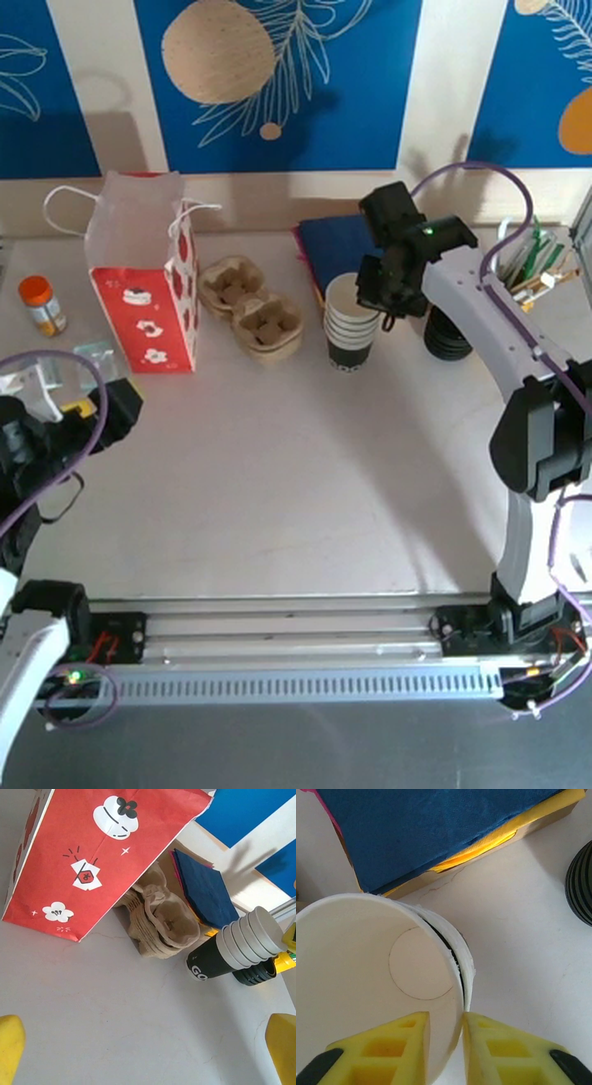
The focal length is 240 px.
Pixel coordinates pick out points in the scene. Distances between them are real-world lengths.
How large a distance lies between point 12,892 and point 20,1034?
0.225m

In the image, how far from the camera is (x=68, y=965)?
1.109 ft

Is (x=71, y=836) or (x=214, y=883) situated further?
(x=214, y=883)

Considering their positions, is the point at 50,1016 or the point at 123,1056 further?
the point at 123,1056

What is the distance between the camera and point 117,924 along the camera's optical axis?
44.0 cm

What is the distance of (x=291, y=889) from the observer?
33.38 inches

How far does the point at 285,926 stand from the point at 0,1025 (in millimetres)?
1008

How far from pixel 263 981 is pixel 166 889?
34.3 centimetres

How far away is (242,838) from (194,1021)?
0.498 metres

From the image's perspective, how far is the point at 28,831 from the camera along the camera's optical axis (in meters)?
0.246

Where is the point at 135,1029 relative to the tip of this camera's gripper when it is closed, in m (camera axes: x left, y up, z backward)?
(0.017, -0.103, -0.266)

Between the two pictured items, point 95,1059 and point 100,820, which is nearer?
point 100,820

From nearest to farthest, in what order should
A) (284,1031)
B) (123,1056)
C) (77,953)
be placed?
(284,1031) → (123,1056) → (77,953)

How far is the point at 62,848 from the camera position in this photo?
22.7 cm

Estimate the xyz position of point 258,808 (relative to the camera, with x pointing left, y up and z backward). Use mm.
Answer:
(-268, 310, -590)

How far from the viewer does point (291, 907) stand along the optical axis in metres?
0.896

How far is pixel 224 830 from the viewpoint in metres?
0.631

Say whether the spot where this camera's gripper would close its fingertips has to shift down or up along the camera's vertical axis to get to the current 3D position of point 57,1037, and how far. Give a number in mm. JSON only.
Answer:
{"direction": "down", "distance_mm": 85}

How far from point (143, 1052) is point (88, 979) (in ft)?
0.438

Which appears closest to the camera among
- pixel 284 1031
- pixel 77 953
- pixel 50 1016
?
pixel 284 1031

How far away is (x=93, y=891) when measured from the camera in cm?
27.5

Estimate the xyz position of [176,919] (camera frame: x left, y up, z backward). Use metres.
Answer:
(-0.052, 0.032, -0.448)

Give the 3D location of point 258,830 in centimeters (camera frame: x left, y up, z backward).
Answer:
(-28.8, 27.9, -64.0)

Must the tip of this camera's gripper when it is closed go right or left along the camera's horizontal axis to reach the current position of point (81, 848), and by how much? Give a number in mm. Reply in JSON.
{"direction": "left", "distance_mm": 62}

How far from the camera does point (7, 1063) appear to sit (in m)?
0.082

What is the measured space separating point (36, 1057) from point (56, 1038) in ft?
0.093

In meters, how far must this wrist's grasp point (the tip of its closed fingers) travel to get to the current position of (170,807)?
0.182
